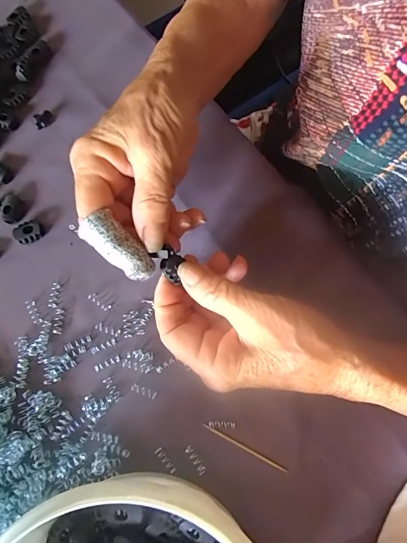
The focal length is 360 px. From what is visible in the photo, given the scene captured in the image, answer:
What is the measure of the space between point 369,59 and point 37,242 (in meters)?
0.258

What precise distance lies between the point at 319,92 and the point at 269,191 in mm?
77

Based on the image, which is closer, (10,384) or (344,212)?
(10,384)

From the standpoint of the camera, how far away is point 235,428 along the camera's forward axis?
0.814 ft

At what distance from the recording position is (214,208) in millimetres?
283

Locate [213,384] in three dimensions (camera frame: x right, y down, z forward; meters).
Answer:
(0.005, 0.064, 0.206)

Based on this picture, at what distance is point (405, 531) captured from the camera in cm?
22.1

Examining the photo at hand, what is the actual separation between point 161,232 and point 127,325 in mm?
87

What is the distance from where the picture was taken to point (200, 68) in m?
0.242

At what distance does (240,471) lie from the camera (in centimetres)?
23.8

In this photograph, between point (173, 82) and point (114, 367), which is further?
point (114, 367)

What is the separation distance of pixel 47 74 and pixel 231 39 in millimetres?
171

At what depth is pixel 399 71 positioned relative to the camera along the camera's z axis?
0.190 meters

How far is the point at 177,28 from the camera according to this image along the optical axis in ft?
0.775

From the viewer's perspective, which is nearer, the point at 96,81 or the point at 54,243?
the point at 54,243

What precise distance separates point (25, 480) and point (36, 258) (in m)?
0.153

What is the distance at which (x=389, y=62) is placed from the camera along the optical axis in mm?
191

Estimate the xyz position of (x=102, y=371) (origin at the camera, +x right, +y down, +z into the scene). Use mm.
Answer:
(-72, 72, 259)

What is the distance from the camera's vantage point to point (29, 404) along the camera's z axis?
0.249m

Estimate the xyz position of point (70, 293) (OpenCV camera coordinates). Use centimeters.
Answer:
(-10.1, 1.7, 27.5)

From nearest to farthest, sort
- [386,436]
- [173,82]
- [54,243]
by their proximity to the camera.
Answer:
[173,82]
[386,436]
[54,243]

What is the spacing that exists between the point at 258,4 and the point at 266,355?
265 mm

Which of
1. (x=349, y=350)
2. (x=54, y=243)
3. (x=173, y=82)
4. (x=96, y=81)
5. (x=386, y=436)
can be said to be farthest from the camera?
(x=96, y=81)
